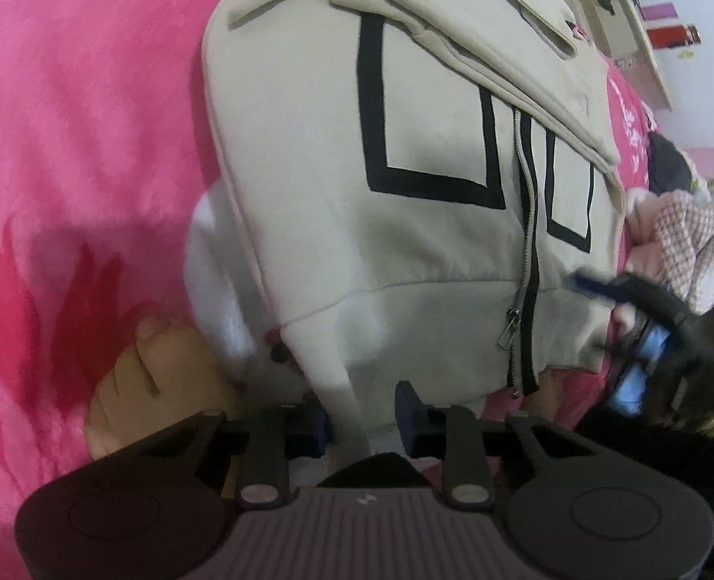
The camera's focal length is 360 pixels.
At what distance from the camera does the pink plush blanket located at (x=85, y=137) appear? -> 4.2 inches
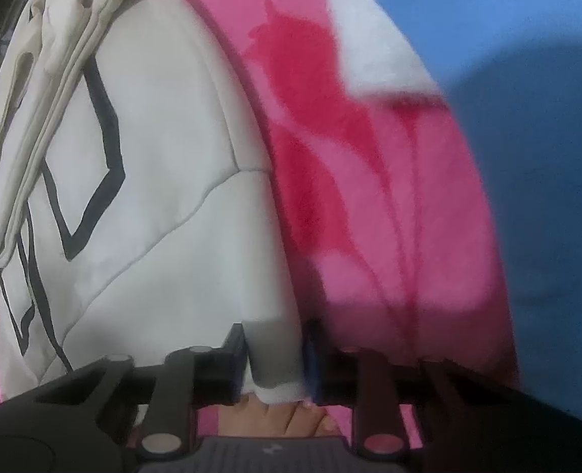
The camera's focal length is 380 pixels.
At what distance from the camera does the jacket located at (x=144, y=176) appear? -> 7.3 inches
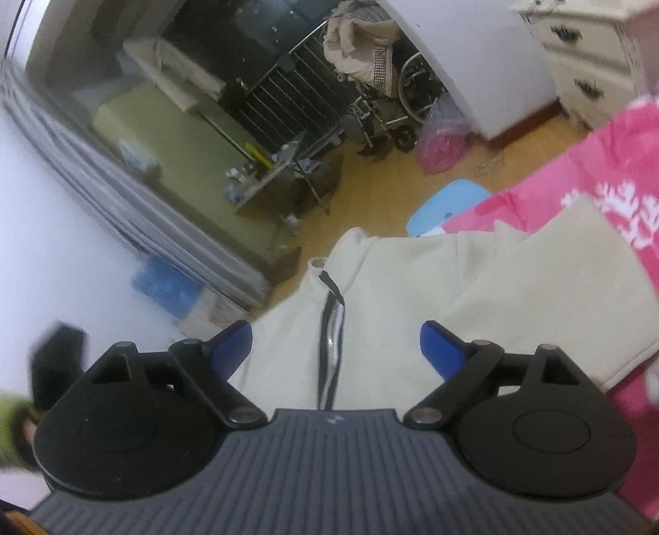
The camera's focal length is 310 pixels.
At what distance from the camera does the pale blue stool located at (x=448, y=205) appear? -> 32.7 inches
